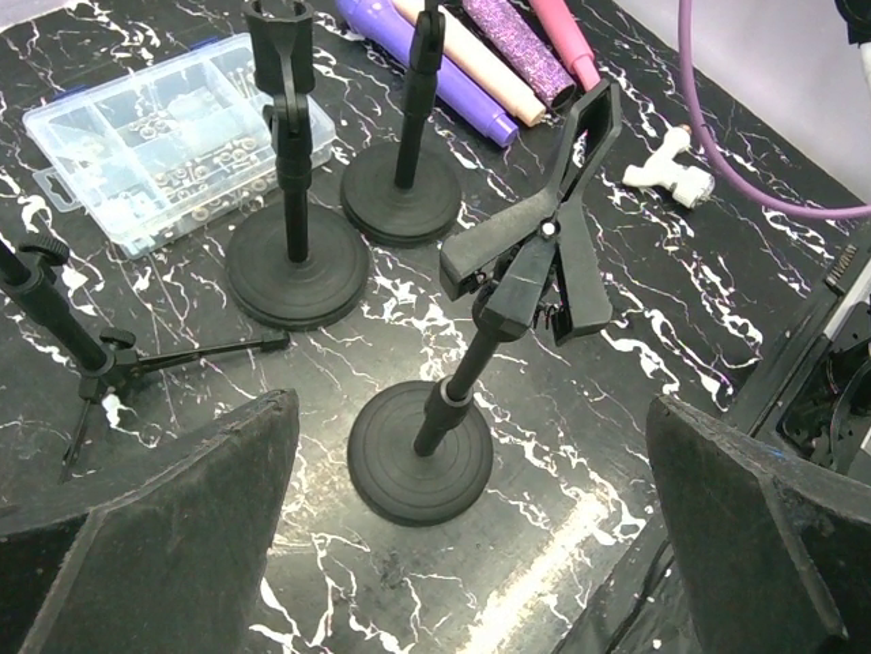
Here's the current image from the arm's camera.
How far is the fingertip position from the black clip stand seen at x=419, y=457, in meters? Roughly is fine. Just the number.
0.30
